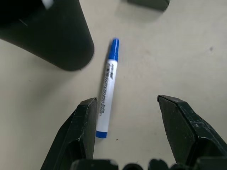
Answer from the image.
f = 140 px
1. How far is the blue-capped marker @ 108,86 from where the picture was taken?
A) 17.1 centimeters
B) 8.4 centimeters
A) 17.1 centimeters
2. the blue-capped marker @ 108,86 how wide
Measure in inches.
0.5 inches
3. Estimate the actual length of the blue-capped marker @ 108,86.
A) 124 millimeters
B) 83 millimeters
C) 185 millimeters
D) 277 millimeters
A) 124 millimeters
